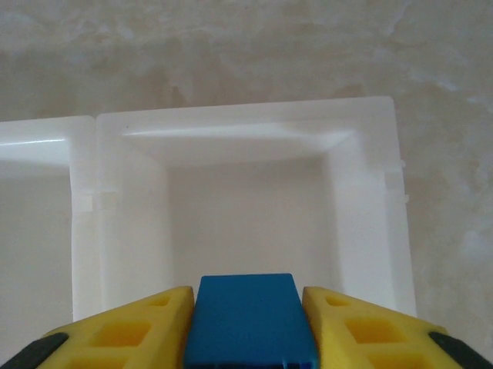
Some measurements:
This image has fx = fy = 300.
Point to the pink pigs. can't see any pink pigs
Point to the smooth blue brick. (248, 319)
